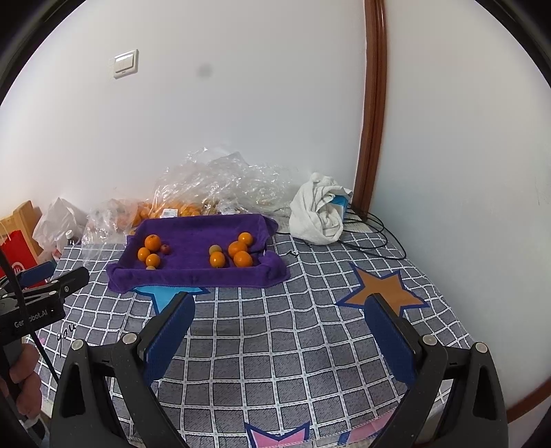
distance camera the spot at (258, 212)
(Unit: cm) 59 cm.
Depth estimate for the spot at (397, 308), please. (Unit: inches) Somewhere near 13 in.
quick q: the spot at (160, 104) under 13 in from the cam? nope
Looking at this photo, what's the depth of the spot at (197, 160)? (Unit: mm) Looks like 597 mm.
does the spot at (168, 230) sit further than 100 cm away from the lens nope
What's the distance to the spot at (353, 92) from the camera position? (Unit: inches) Close to 22 in.
